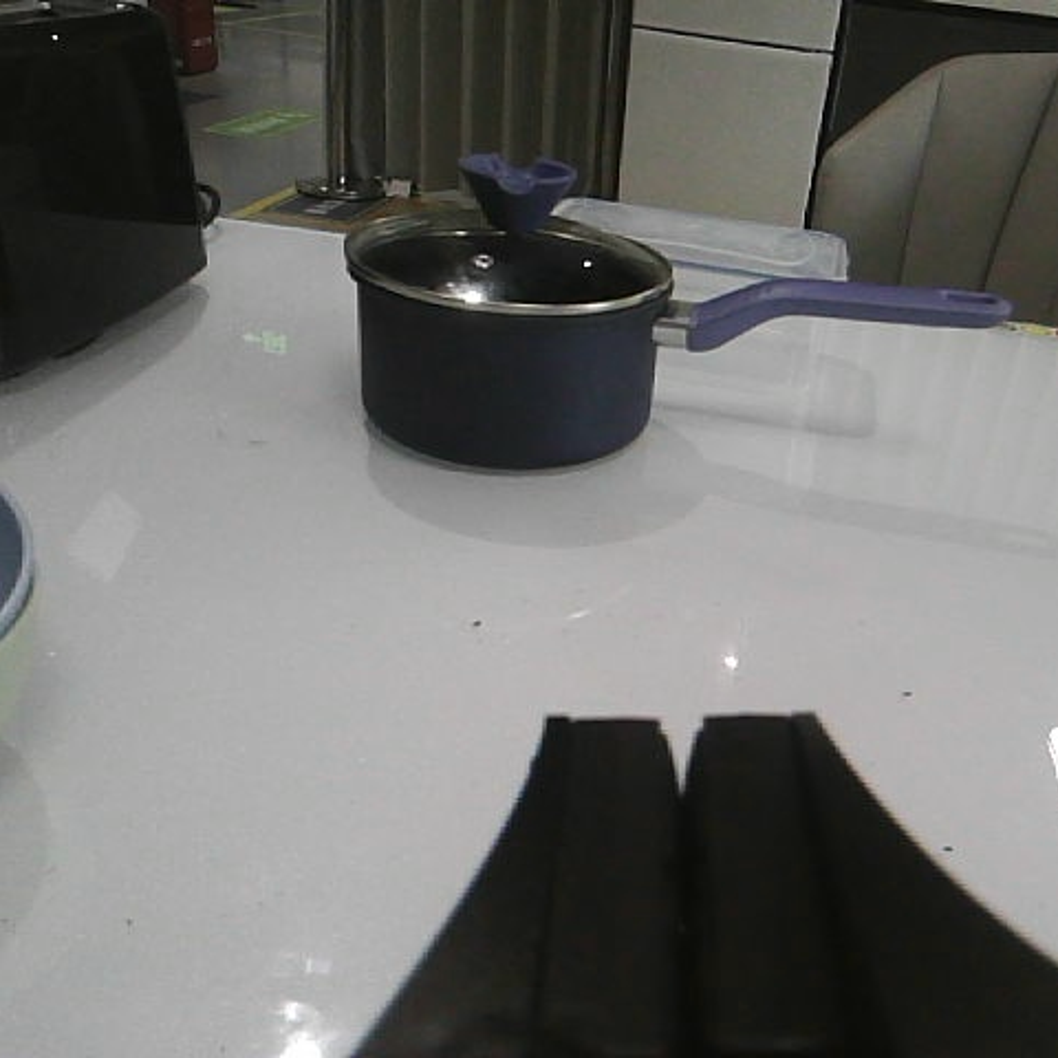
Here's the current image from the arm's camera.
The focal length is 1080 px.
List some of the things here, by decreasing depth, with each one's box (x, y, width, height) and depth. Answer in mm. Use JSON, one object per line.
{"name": "clear plastic container", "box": [555, 198, 294, 82], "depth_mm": 705}
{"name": "dark blue saucepan", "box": [346, 212, 664, 257], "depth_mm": 520}

